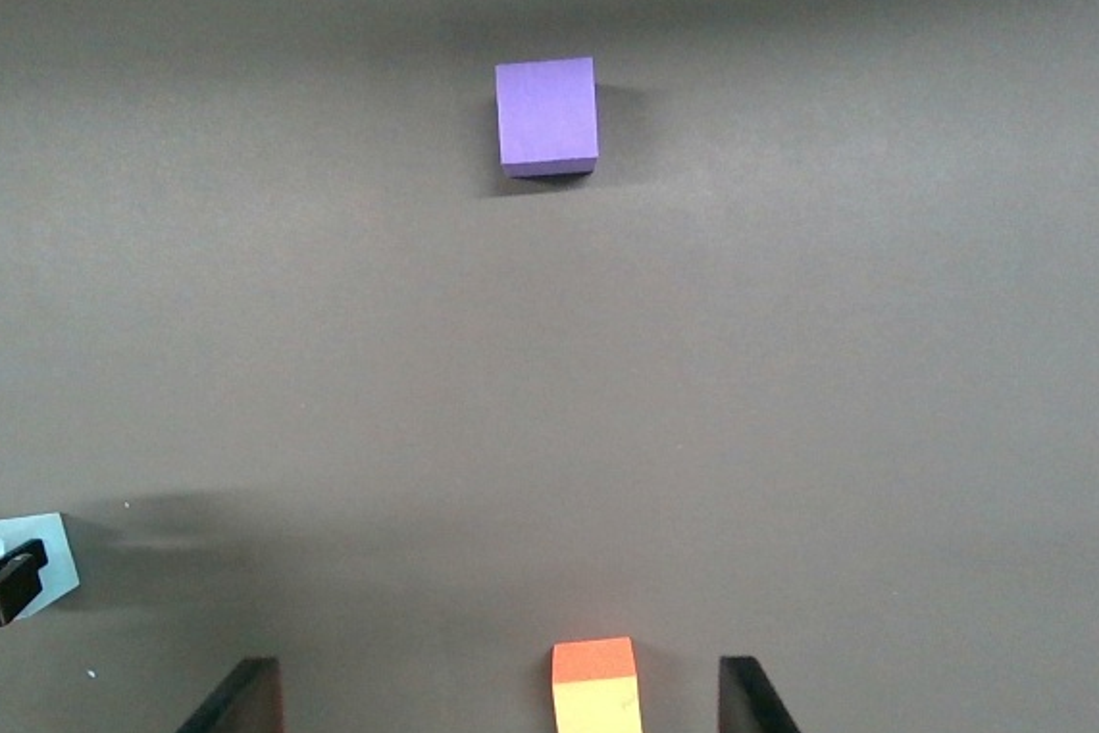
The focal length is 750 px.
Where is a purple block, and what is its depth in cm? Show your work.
Position in the image: (543, 99)
Edges: (500, 121), (596, 114)
Apparent span = sqrt((596 - 500)^2 + (121 - 114)^2) = 96 px
Actual span ≈ 6.0 cm
Distance = focal length * actual span / apparent span = 750 * 6.0 / 96 = 46.9 cm
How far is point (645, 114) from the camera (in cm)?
51.5
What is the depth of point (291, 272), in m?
0.543
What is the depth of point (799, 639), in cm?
57.7
